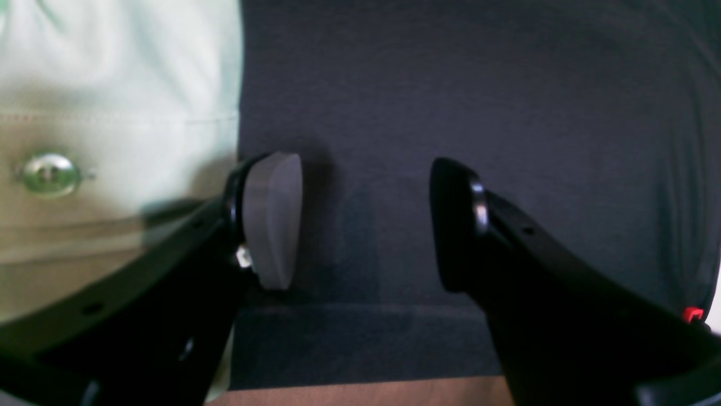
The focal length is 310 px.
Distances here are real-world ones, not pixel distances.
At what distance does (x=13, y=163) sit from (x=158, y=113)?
56mm

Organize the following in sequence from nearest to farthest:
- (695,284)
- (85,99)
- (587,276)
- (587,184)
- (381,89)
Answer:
(587,276)
(85,99)
(381,89)
(587,184)
(695,284)

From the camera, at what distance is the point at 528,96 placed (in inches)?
7.55

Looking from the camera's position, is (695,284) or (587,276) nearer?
(587,276)

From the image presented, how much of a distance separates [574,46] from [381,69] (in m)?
0.13

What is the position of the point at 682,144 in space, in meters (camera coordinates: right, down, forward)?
(0.260, -0.048, 0.246)

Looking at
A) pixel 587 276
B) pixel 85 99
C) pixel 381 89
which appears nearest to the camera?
pixel 587 276

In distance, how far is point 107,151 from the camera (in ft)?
0.43

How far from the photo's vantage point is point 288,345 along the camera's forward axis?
17.9cm

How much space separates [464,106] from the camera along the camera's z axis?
0.18 metres

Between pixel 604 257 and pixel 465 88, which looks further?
pixel 604 257

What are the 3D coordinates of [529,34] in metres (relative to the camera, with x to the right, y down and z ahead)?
(0.100, -0.101, 0.183)

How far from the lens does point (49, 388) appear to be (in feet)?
0.13

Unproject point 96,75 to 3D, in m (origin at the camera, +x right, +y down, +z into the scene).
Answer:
(-0.107, -0.051, 0.123)

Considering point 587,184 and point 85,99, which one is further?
point 587,184

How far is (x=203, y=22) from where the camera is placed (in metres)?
0.13

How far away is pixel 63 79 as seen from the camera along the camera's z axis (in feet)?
0.39

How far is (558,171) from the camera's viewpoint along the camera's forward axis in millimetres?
211

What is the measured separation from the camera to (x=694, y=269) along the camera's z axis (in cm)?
28.8

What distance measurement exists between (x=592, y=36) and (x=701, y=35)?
0.12 metres

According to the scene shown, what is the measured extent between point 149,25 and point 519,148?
20.5 cm

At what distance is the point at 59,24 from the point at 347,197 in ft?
0.45

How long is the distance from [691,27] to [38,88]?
15.65 inches
